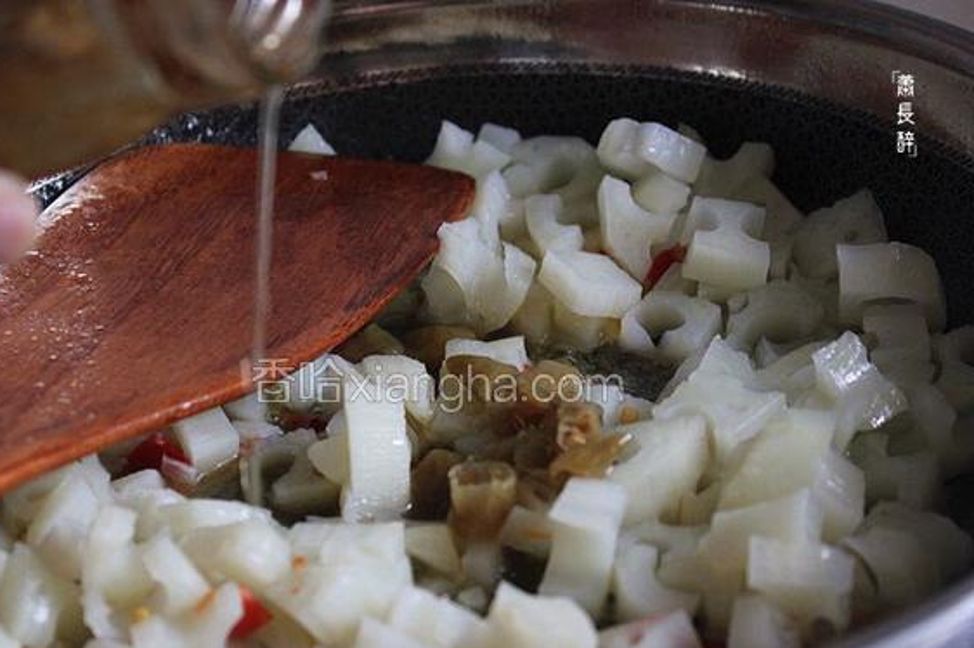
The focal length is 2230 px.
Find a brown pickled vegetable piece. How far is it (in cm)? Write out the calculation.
Pixel: (480, 498)
Endpoints: (470, 537), (491, 461)
Size in pixels = sqrt((491 - 470)**2 + (537 - 461)**2) = 79 px
Actual size ~ 1.3 cm
Depth = focal length * actual size / size in pixels = 2230 * 1.3 / 79 = 36.7 cm
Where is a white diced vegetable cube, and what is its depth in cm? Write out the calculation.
Pixel: (584, 541)
Endpoints: (576, 602), (593, 480)
Size in pixels = sqrt((593 - 576)**2 + (602 - 480)**2) = 123 px
Actual size ~ 2.0 cm
Depth = focal length * actual size / size in pixels = 2230 * 2.0 / 123 = 36.3 cm
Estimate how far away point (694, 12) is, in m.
0.452
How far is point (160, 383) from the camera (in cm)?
38.6
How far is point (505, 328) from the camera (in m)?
0.435
